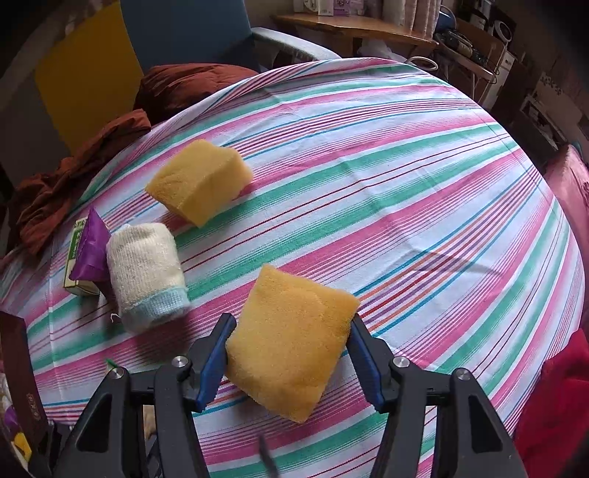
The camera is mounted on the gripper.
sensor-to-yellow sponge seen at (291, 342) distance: 102 mm
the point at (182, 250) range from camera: 154 mm
